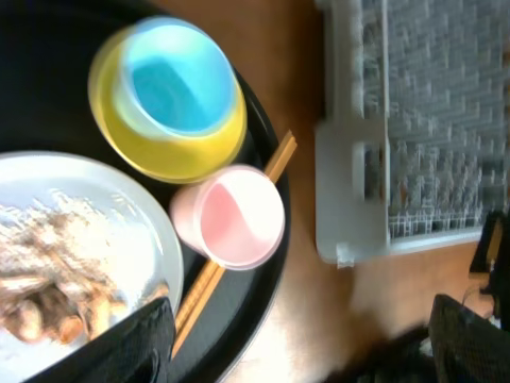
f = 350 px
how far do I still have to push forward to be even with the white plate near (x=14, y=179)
14.3 cm.
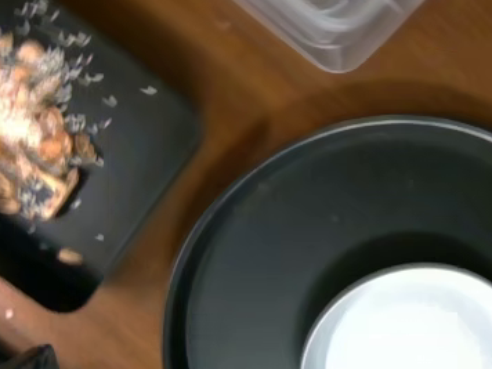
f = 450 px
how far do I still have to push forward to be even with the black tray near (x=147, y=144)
26.0 cm.
